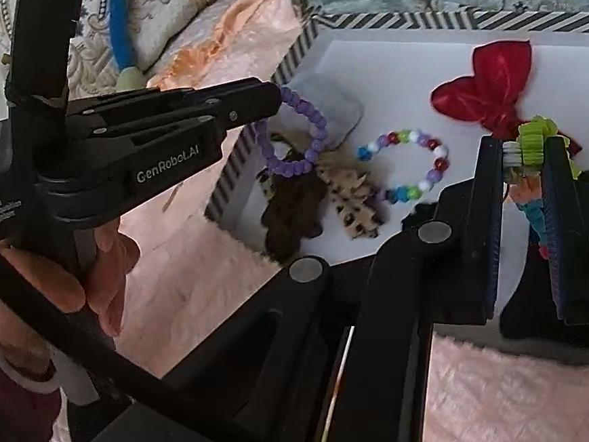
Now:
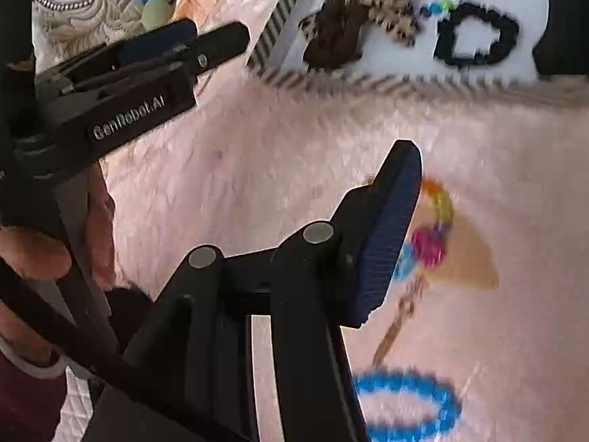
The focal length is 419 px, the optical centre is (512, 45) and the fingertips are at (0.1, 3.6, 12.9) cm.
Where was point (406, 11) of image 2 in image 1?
[367, 201]
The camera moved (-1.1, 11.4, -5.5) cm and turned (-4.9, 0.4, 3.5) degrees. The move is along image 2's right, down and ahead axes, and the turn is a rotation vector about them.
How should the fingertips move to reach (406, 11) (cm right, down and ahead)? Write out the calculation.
In image 1: (367, 201)
Lens distortion: too large to triangulate
Depth by eye ~ 31.9 cm
Right of the camera ~ -8.3 cm
Down from the camera ~ -2.6 cm
Offset = (right, down, depth) - fingertips = (-8.3, -2.6, 31.9) - (0.1, 3.6, 12.9) = (-8.4, -6.2, 19.0) cm
Between the fingers? no
